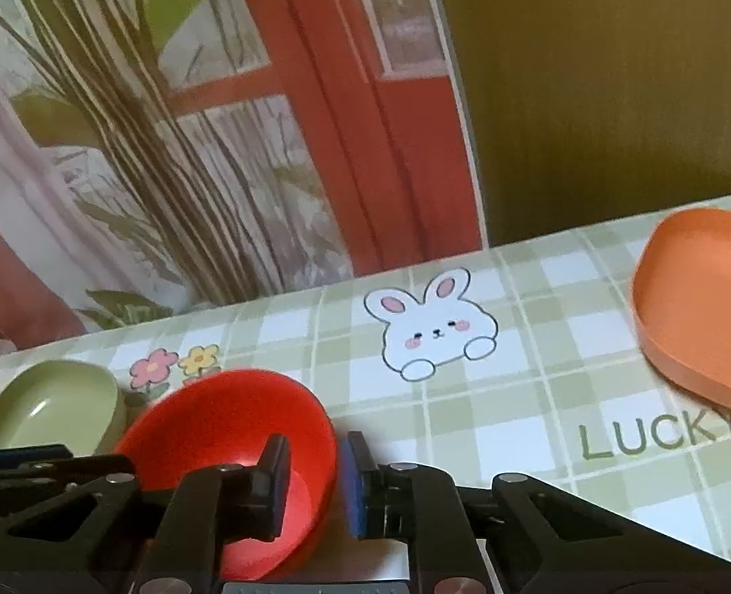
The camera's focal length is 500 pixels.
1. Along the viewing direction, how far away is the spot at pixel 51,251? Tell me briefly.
Around 37.2 cm.
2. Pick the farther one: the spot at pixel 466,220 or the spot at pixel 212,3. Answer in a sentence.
It would be the spot at pixel 466,220.
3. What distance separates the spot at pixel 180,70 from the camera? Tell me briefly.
Looks like 28.0 cm.
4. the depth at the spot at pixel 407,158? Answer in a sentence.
The spot at pixel 407,158 sits about 33.1 cm away.
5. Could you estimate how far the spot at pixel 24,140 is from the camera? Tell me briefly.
Roughly 29.4 cm from the viewpoint.
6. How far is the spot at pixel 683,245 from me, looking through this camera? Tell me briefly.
Roughly 27.4 cm from the viewpoint.
